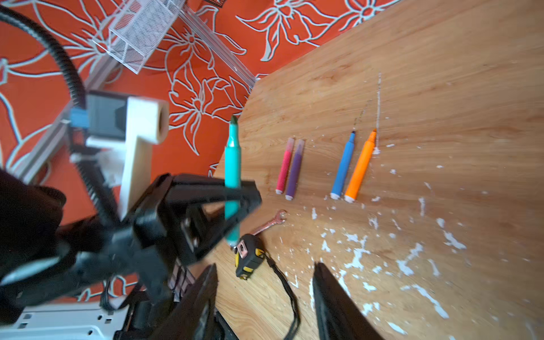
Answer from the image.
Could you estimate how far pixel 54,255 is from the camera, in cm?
14.7 cm
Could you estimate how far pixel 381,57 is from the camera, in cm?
38.8 cm
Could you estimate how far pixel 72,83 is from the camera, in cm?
14.5 cm
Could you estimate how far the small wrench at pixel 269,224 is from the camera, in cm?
39.4 cm
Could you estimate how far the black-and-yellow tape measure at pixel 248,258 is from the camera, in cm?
35.5 cm
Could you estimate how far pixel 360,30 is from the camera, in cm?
47.9 cm
